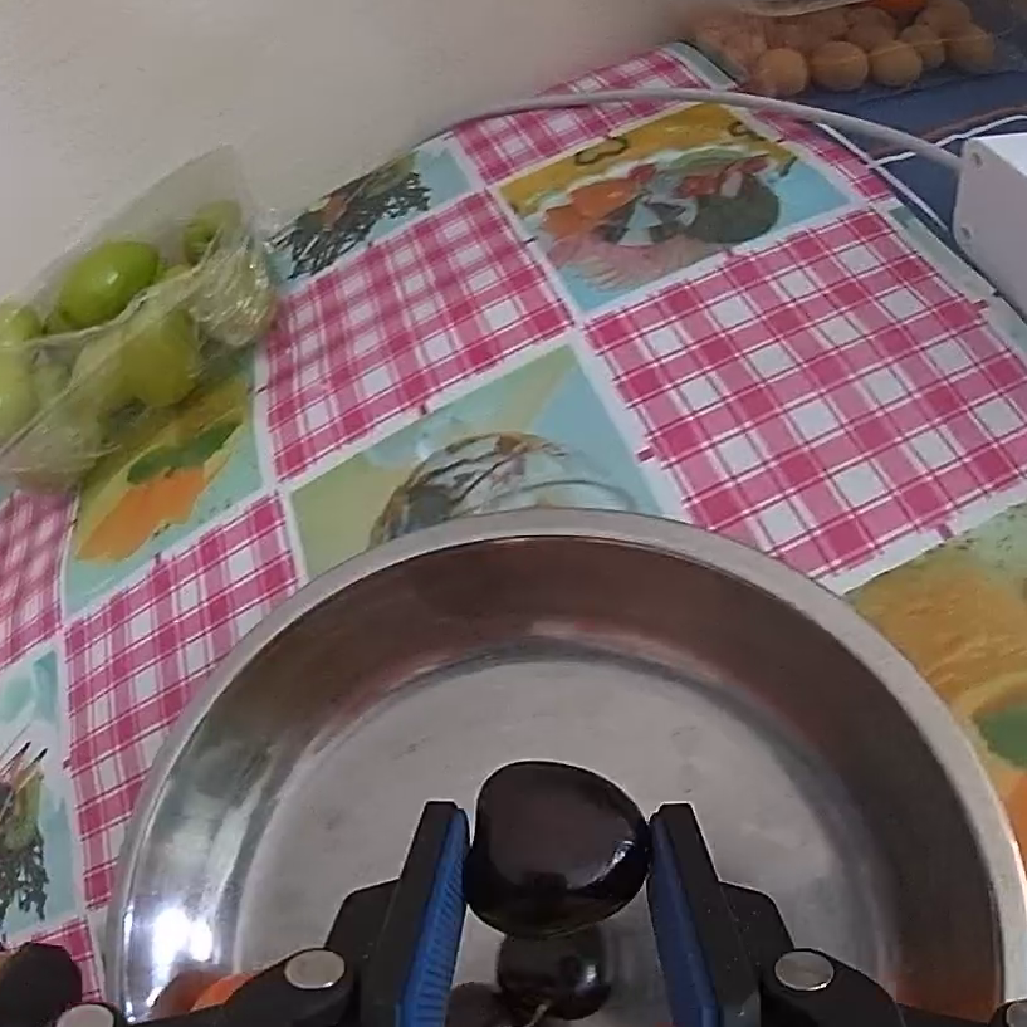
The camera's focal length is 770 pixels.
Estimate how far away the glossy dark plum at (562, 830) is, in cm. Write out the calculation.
Physical size: about 2.7 cm
Edge pixels: (545, 935), (573, 766)
Apparent size = sqrt((573 - 545)^2 + (935 - 766)^2) = 171 px
Distance from the camera = focal length * physical size / apparent size = 770 * 2.7 / 171 = 12.2 cm
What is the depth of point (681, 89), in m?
0.289
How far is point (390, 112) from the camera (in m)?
0.343
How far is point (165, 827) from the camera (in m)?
0.202
